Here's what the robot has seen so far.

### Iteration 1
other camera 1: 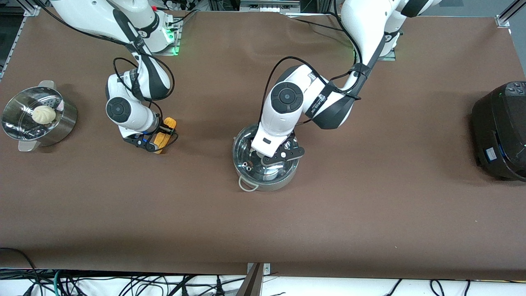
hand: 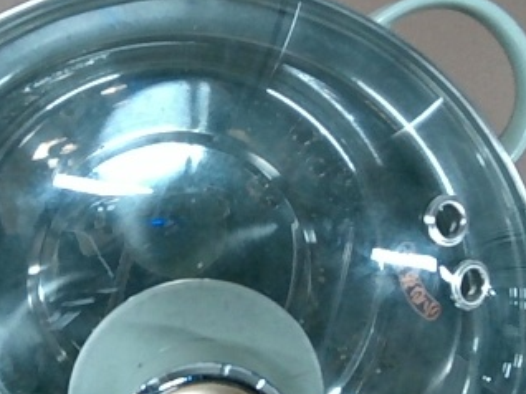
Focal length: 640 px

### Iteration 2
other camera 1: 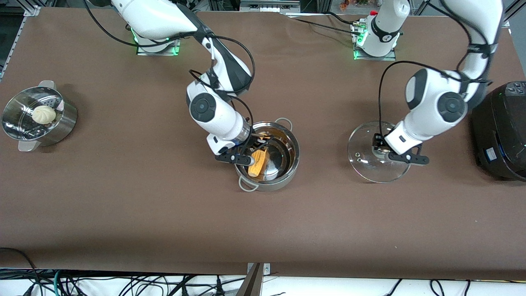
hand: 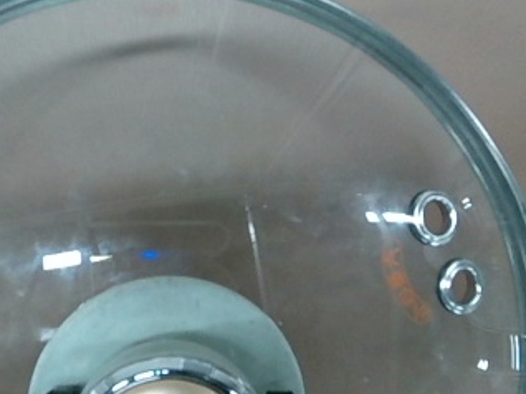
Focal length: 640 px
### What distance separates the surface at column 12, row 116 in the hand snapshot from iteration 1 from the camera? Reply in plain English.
Relative to the camera, the surface at column 12, row 116 in the hand snapshot from iteration 1 sits at a depth of 0.184 m.

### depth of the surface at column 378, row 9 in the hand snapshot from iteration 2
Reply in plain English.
The range from the camera to the surface at column 378, row 9 in the hand snapshot from iteration 2 is 0.258 m.

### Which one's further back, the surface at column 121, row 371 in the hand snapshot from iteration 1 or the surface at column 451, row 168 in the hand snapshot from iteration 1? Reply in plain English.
In terms of distance to the camera, between the surface at column 121, row 371 in the hand snapshot from iteration 1 and the surface at column 451, row 168 in the hand snapshot from iteration 1 the larger belongs to the surface at column 451, row 168 in the hand snapshot from iteration 1.

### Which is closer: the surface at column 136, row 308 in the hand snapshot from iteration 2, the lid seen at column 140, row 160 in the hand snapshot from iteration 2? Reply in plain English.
The nearer to the camera, of the surface at column 136, row 308 in the hand snapshot from iteration 2 and the lid seen at column 140, row 160 in the hand snapshot from iteration 2, is the surface at column 136, row 308 in the hand snapshot from iteration 2.

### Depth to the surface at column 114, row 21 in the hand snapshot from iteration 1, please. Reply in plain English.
From the lens, the surface at column 114, row 21 in the hand snapshot from iteration 1 is about 0.175 m away.

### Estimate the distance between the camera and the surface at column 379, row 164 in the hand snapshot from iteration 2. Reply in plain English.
The depth at the surface at column 379, row 164 in the hand snapshot from iteration 2 is 0.263 m.

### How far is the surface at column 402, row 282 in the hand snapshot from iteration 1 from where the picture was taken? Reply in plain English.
Measured from the camera, the surface at column 402, row 282 in the hand snapshot from iteration 1 is 0.212 m away.

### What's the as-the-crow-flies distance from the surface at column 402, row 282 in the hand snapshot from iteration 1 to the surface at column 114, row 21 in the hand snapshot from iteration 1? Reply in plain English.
Taking depth into account, the surface at column 402, row 282 in the hand snapshot from iteration 1 and the surface at column 114, row 21 in the hand snapshot from iteration 1 are 0.121 m apart.

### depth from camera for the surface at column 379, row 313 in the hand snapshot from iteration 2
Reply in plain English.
The surface at column 379, row 313 in the hand snapshot from iteration 2 has a depth from the camera of 0.265 m.

